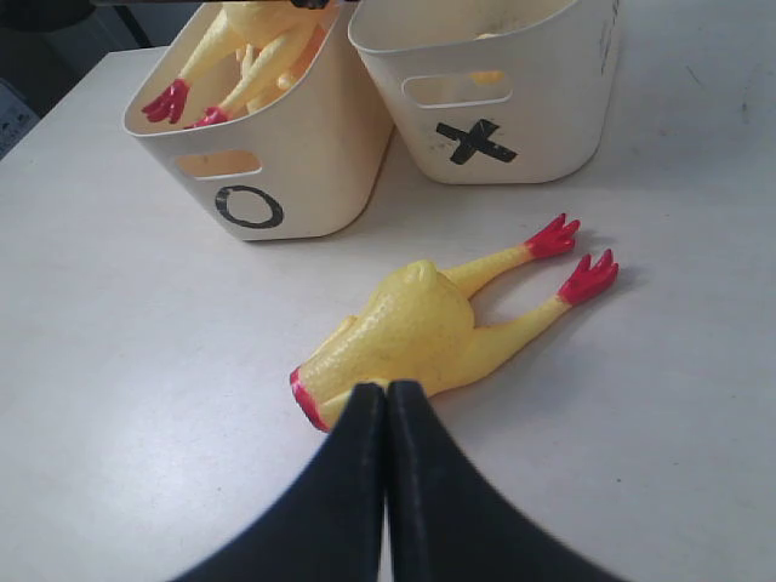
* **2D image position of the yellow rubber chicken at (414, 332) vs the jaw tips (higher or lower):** higher
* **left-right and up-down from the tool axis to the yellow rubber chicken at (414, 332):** right by 20 mm, down by 95 mm
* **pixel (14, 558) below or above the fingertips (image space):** below
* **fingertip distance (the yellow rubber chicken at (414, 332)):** 247 mm
